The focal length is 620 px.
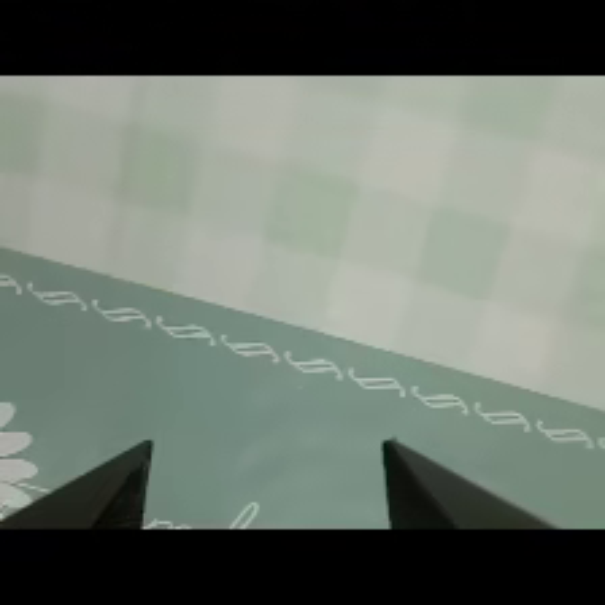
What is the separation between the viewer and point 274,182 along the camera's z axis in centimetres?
32.4

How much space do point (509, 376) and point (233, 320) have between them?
158 mm

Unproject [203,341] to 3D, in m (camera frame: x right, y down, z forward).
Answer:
(-0.033, 0.003, 0.349)

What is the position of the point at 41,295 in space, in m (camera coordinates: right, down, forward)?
(-0.123, -0.022, 0.344)

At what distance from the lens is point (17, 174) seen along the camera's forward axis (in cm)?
32.7

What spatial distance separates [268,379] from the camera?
1.160 ft

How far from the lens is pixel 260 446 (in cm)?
36.5

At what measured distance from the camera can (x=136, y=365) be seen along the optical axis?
1.160 feet

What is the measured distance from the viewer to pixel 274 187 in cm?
32.4

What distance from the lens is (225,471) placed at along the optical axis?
0.369 meters

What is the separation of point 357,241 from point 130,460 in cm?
19.8

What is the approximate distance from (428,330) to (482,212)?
69 mm

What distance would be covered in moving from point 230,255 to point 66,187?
9.4 cm

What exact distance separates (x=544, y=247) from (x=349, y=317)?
0.355 ft

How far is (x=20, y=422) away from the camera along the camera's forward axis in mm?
365

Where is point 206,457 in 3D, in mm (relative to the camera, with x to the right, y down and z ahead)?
(-33, 72, 367)

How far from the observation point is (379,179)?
1.054ft

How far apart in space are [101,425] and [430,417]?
0.630 feet
